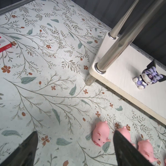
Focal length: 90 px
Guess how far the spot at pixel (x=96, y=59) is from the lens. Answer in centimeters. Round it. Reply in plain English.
From the viewpoint of this photo, the spot at pixel (x=96, y=59) is 23 centimeters away.
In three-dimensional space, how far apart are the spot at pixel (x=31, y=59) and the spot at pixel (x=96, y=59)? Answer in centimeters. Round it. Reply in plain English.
The direct distance between the spot at pixel (x=31, y=59) and the spot at pixel (x=96, y=59) works out to 16 centimeters.
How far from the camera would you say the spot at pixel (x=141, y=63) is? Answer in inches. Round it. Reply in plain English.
Relative to the camera, the spot at pixel (x=141, y=63) sits at a depth of 12 inches.
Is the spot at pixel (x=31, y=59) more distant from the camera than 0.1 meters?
Yes.
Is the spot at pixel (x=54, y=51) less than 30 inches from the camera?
Yes.
